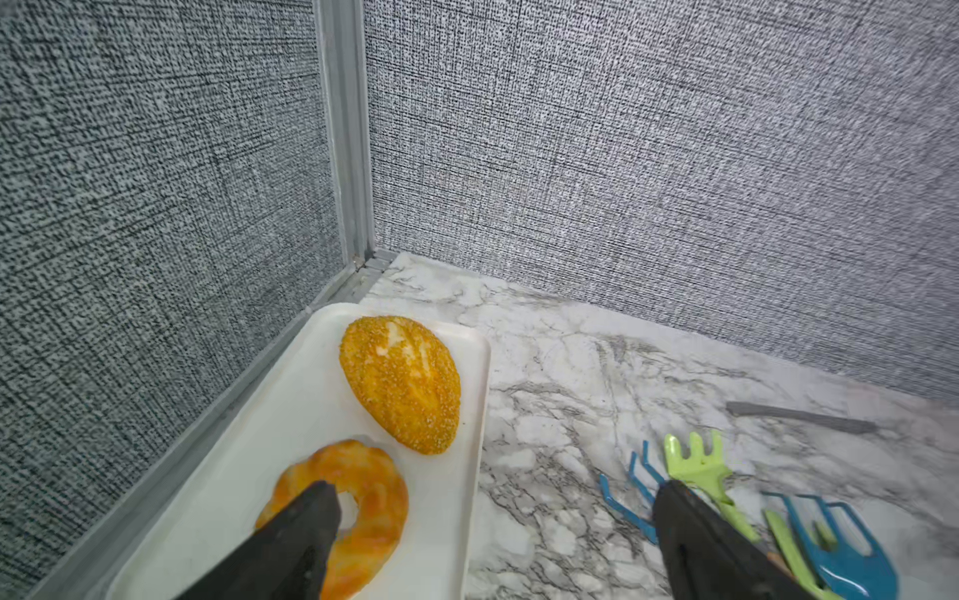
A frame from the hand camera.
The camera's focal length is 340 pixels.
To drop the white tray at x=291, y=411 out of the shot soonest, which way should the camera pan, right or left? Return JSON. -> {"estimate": "right"}
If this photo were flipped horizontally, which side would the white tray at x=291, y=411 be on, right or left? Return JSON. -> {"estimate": "right"}
